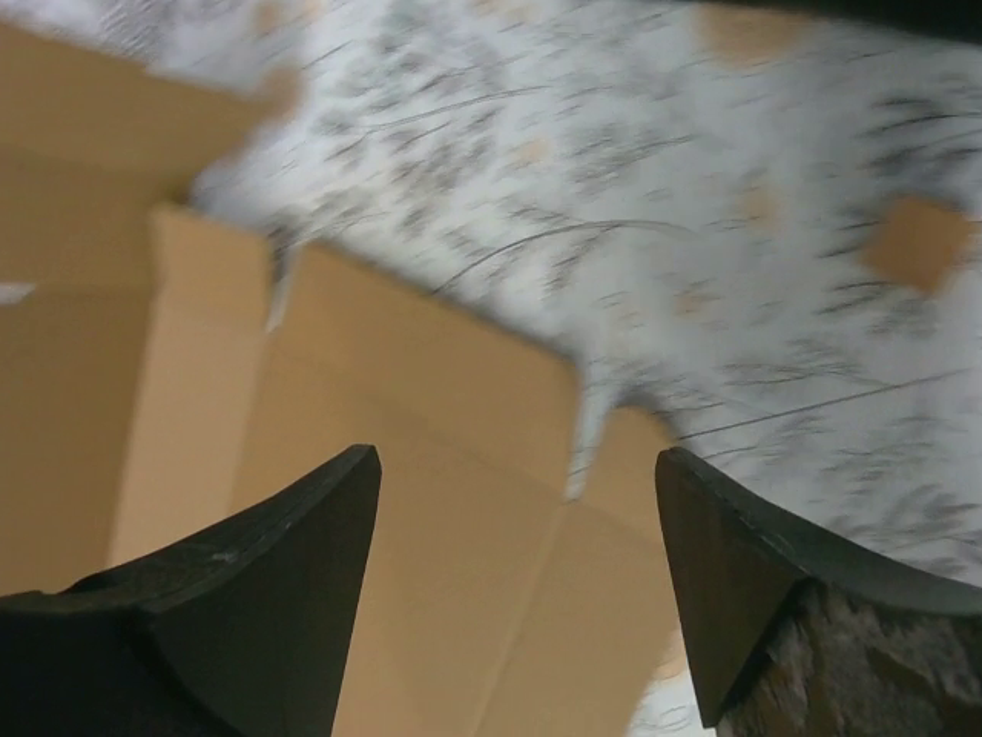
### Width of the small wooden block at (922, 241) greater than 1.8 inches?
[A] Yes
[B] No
[B] No

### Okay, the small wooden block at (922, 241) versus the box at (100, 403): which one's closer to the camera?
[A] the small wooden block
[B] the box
[A] the small wooden block

